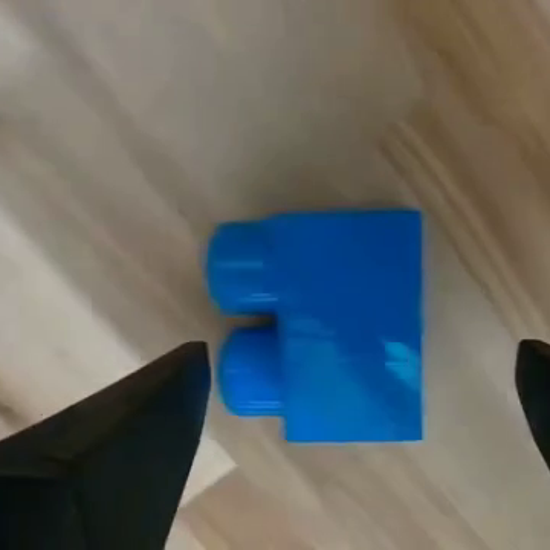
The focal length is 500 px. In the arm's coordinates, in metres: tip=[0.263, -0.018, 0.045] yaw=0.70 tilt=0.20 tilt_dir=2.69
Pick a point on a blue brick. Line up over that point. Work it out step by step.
Blue brick: pixel (326, 324)
Going straight down, the gripper lands at: (368, 332)
Error right in the picture: about -0.011 m
Error up in the picture: about 0.001 m
Picture right, in the arm's axes = (cos(yaw), sin(yaw)) = (cos(0.70), sin(0.70)) = (0.765, 0.644)
Picture up, in the arm's axes = (-sin(yaw), cos(yaw)) = (-0.644, 0.765)
Move = error right * picture right + error up * picture up = -0.011 * (0.765, 0.644) + 0.001 * (-0.644, 0.765) = (-0.009, -0.006) m
New position = tip + move = (0.263, -0.018) + (-0.009, -0.006) = (0.254, -0.024) m
Distance to move = sqrt((-0.009)^2 + (-0.006)^2) = 0.011 m
Lined up to begin with (within 0.02 m)? 0.011 < 0.02, so yes
